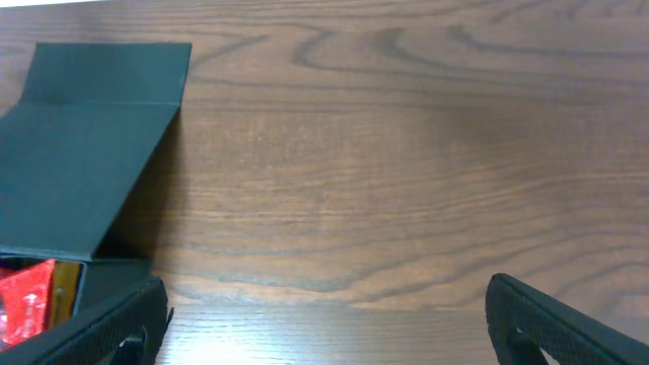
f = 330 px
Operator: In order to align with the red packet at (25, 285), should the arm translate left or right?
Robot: For the red packet at (25, 285), it's left.
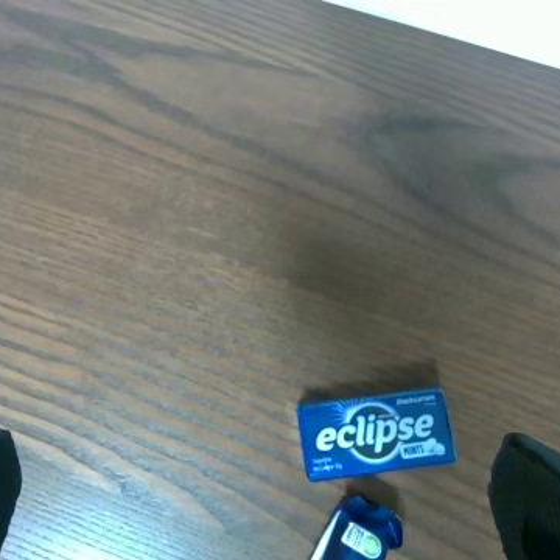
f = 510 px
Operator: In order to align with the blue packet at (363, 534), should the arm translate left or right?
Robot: For the blue packet at (363, 534), it's right.
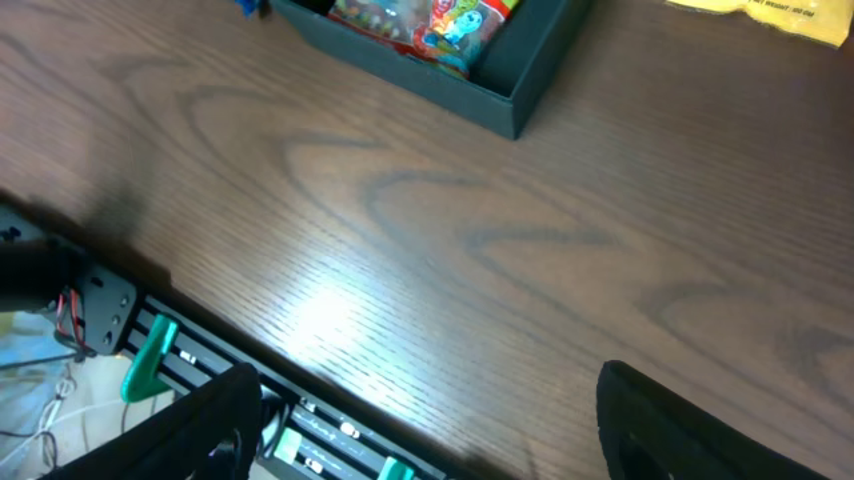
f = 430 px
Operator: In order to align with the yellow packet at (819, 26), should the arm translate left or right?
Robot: For the yellow packet at (819, 26), it's right.
